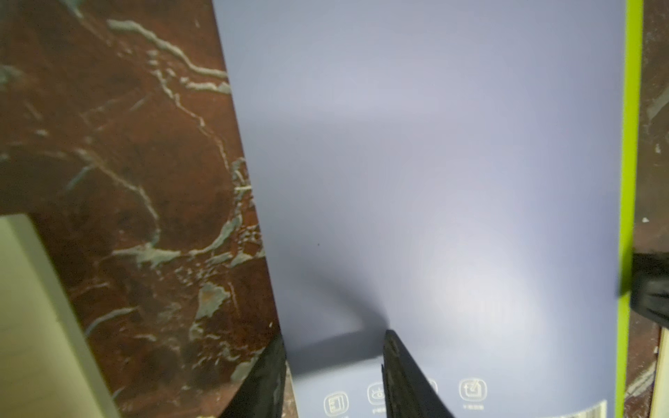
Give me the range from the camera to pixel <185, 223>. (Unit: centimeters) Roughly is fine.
8
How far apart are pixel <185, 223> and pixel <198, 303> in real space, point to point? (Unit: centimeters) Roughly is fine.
3
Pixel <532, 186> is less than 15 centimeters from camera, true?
yes
